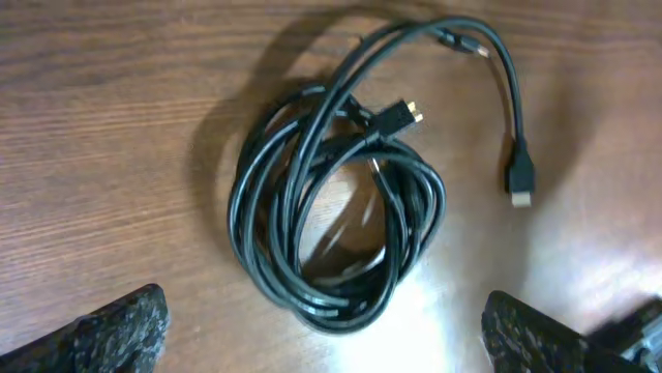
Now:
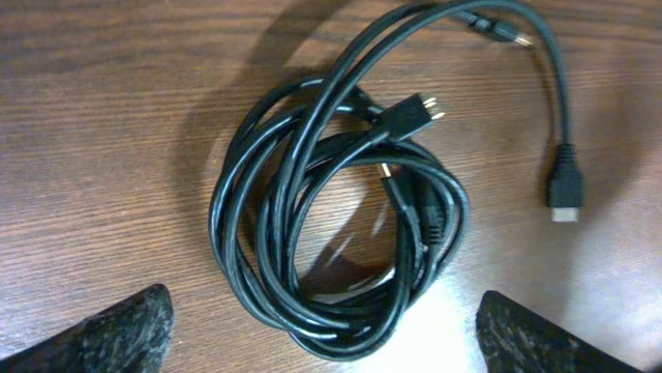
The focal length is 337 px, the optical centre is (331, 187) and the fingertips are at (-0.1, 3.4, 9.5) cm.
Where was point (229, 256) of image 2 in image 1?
[247, 246]
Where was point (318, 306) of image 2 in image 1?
[321, 287]
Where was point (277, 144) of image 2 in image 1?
[285, 145]
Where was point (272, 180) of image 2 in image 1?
[280, 178]
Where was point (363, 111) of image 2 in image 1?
[355, 114]
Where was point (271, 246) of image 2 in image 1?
[280, 236]
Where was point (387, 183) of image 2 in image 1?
[378, 177]
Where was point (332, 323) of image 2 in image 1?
[335, 300]
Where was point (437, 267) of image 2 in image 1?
[420, 248]
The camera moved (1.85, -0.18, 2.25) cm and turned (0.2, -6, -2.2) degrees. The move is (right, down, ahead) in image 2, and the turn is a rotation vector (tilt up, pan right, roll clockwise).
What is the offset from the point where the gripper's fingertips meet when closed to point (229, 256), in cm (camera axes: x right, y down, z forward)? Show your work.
Match in image 1: (247, 246)
Lens distortion: small
Without the rotation = (247, 246) rotated by (-0.2, 6, 2.2) degrees = (281, 243)
Shift in x = 281 − 229 = 52 px
Pixels from centre = 281 − 331 = -50 px
Depth = (focal length × move right − pixels from centre × move ahead) ÷ shift = (337 × 1.85 − (-50) × 2.25) ÷ 52 = (623.45 − (-112.5)) ÷ 52 = 735.95 ÷ 52 = 14.2 cm
Right of the camera = (x − centre x) × depth ÷ focal length = (229 − 331) × 14.2 ÷ 337 = -4.3 cm
Down from the camera = (y − centre y) × depth ÷ focal length = (256 − 187) × 14.2 ÷ 337 = 2.9 cm
Offset = (right, down, depth) − fingertips = (-4.3, 2.9, 14.2) − (-0.1, 3.4, 9.5) = (-4.2, -0.5, 4.7) cm
Between the fingers? no
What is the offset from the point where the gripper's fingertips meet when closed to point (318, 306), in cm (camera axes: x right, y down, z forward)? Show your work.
Match in image 1: (321, 287)
Lens distortion: small
Without the rotation = (321, 287) rotated by (-0.2, 6, 2.2) degrees = (352, 289)
Shift in x = 352 − 318 = 34 px
Pixels from centre = 352 − 331 = 21 px
Depth = (focal length × move right − pixels from centre × move ahead) ÷ shift = (337 × 1.85 − 21 × 2.25) ÷ 34 = (623.45 − 47.25) ÷ 34 = 576.2 ÷ 34 = 16.9 cm
Right of the camera = (x − centre x) × depth ÷ focal length = (318 − 331) × 16.9 ÷ 337 = -0.7 cm
Down from the camera = (y − centre y) × depth ÷ focal length = (306 − 187) × 16.9 ÷ 337 = 6.0 cm
Offset = (right, down, depth) − fingertips = (-0.7, 6.0, 16.9) − (-0.1, 3.4, 9.5) = (-0.6, 2.6, 7.4) cm
Between the fingers? no
